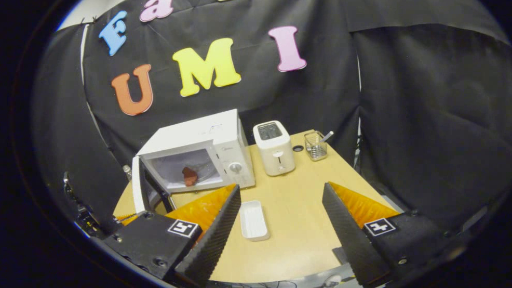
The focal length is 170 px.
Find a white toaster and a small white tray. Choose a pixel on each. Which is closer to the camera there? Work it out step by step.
White toaster: pixel (271, 136), depth: about 62.8 cm
Small white tray: pixel (253, 225), depth: about 39.4 cm
Depths: 39.4 < 62.8
Answer: small white tray
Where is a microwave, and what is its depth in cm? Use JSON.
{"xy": [200, 144], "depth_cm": 48.1}
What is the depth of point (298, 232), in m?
0.359
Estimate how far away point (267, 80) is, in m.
0.885
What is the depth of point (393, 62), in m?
0.599
